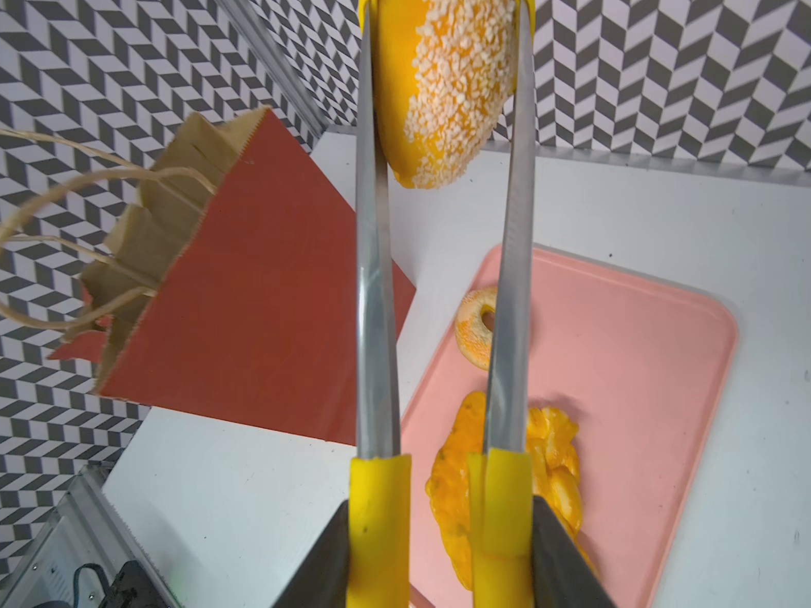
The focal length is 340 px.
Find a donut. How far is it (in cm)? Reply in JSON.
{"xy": [475, 335], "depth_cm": 38.1}
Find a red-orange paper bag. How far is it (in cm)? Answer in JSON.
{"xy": [239, 347], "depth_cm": 24.8}
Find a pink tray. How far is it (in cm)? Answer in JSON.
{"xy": [633, 341], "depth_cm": 35.9}
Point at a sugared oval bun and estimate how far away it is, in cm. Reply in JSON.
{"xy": [444, 54], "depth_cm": 10.8}
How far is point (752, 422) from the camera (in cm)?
30.2
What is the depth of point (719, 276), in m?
0.359
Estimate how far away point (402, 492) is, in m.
0.080
